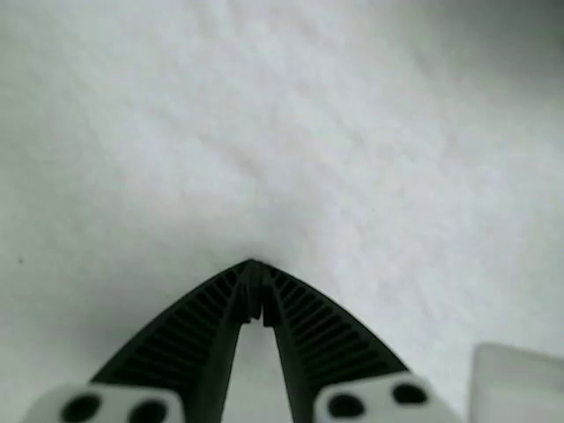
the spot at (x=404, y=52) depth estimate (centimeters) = 13
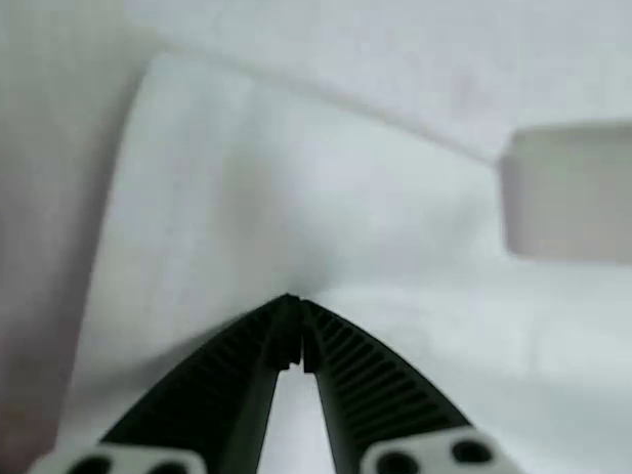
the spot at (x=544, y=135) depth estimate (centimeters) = 11
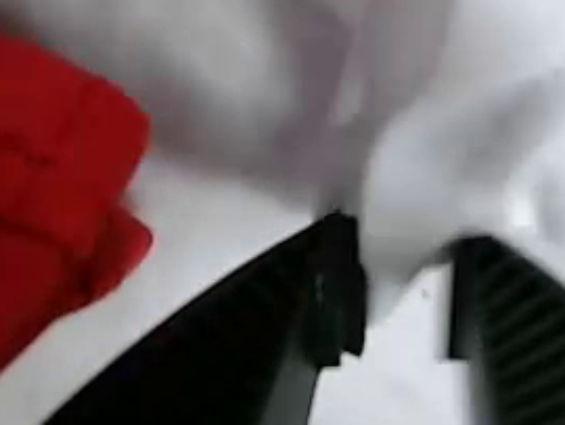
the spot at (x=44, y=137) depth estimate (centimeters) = 9
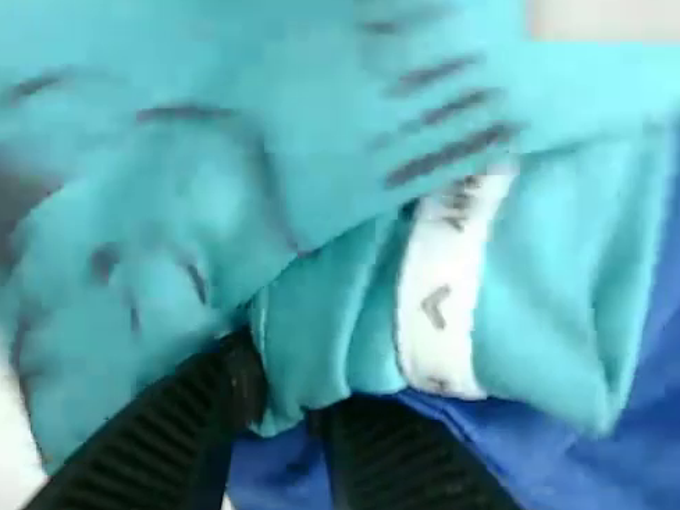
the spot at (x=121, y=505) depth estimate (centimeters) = 8
